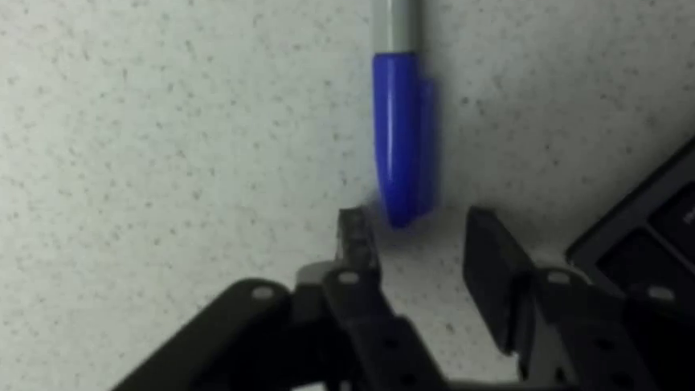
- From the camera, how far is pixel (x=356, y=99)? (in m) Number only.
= 0.170
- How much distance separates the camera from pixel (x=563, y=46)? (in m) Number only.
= 0.166
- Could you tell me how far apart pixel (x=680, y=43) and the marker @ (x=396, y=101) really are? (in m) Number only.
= 0.079
